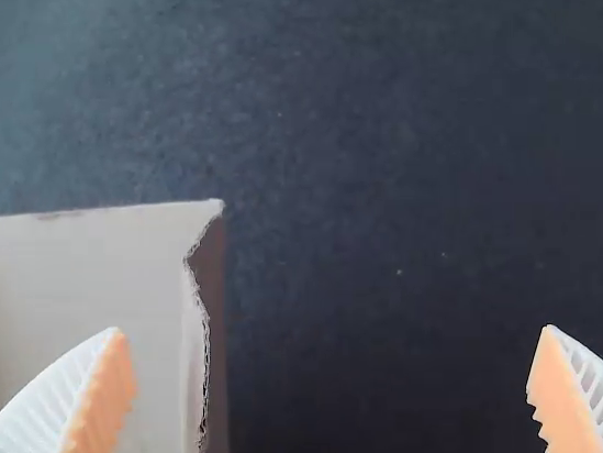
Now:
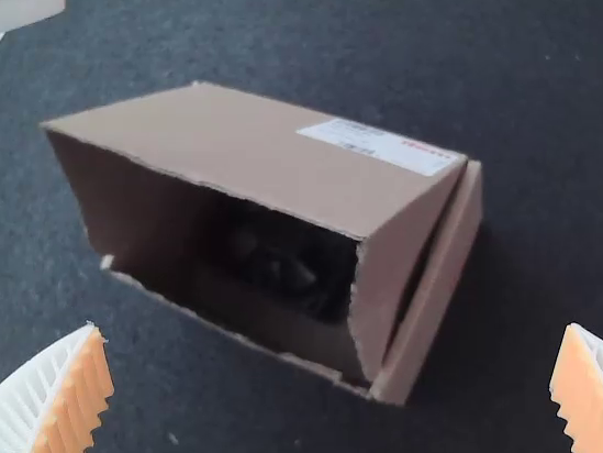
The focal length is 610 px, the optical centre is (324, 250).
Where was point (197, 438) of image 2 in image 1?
out of view
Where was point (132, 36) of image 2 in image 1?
out of view
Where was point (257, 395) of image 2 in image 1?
out of view
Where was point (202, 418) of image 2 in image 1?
out of view
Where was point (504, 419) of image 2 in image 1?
out of view
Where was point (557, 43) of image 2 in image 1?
[411, 237]
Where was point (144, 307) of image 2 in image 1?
out of view
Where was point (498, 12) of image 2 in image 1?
[319, 213]
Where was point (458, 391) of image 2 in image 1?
out of view
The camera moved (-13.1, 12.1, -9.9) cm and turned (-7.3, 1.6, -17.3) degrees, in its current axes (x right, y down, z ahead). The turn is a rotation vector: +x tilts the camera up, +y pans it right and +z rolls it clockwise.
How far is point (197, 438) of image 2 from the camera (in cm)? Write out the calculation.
Match in image 1: out of view, so can't triangulate
Depth by eye ≈ 37.3 cm
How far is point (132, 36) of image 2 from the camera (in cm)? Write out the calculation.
Match in image 1: out of view, so can't triangulate
Depth by eye ≈ 49.9 cm
